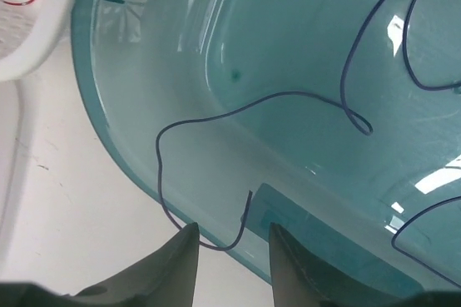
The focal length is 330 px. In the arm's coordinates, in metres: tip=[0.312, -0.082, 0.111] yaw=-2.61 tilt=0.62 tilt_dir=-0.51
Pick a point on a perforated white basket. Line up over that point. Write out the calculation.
Perforated white basket: pixel (11, 39)
Spot straight below the gripper: (279, 174)
Error right in the picture ≈ -0.166 m
Error up in the picture ≈ 0.091 m
Picture right, in the arm's axes = (cos(yaw), sin(yaw)) = (cos(-2.61), sin(-2.61)) = (-0.862, -0.507)
Picture up, in the arm's axes = (-sin(yaw), cos(yaw)) = (0.507, -0.862)
Move = error right × picture right + error up × picture up = -0.166 × (-0.862, -0.507) + 0.091 × (0.507, -0.862) = (0.189, 0.006) m
Goal = tip + move = (0.312, -0.082) + (0.189, 0.006) = (0.501, -0.076) m
Distance to move = √(0.189² + 0.006²) = 0.189 m
Already lined up (within 0.02 m)? 0.189 ≥ 0.02, so no
